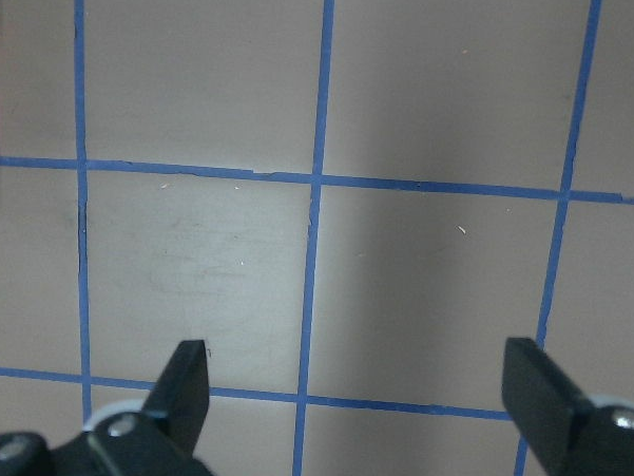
sensor-to-spot at [416, 351] distance (mm) = 518
camera-nearest of the spot at [183, 370] and the spot at [197, 445] = spot at [183, 370]
camera-to-spot at [62, 145] distance (mm) = 498
true distance the spot at [38, 214] to the spot at [416, 351] (mm) = 419
the spot at [523, 74] depth beyond the spot at [188, 410] (mm) = 332
camera range to the spot at [38, 214] (mm) = 514
